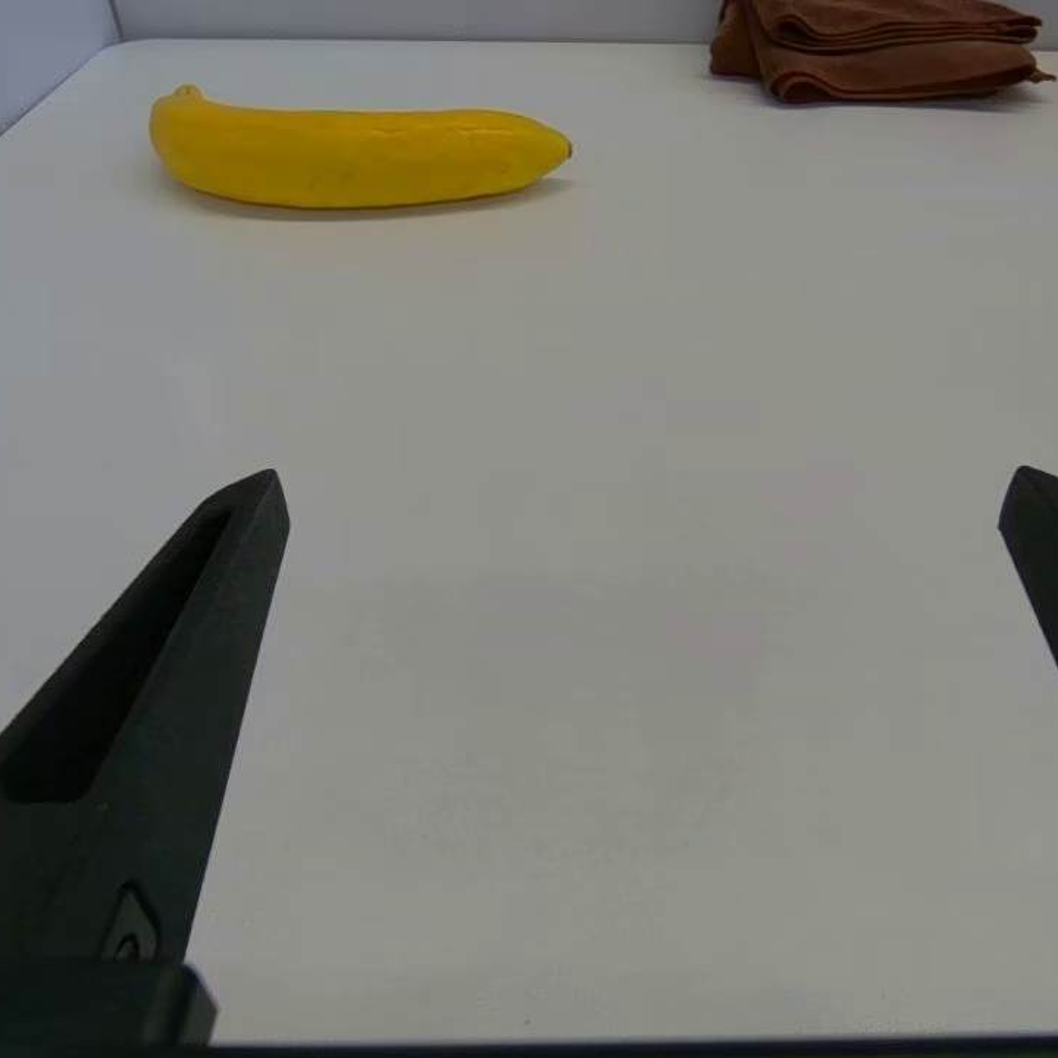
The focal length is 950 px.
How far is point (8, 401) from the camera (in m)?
0.296
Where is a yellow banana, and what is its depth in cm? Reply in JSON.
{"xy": [313, 159], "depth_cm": 38.3}
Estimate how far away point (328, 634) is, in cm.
22.6
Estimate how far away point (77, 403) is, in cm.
29.5
